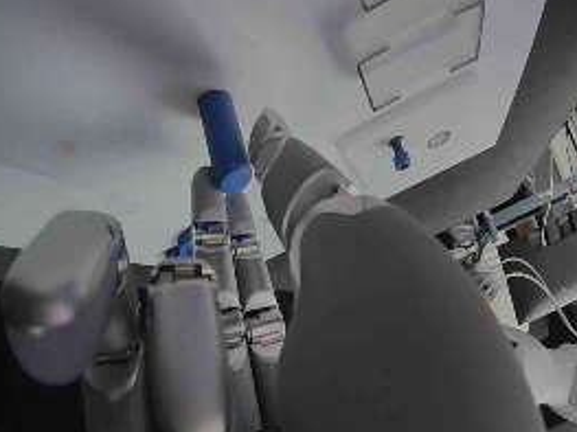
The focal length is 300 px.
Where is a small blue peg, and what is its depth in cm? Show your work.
Pixel: (222, 137)
Edges: (211, 90), (237, 194)
Span in the image = √((237 − 211)² + (194 − 90)²) = 107 px
Physical span ≈ 4.5 cm
Distance = focal length × physical span ÷ span in the image = 300 × 4.5 ÷ 107 = 12.6 cm
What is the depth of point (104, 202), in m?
0.170
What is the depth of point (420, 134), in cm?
22.7
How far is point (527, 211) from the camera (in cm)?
114.7
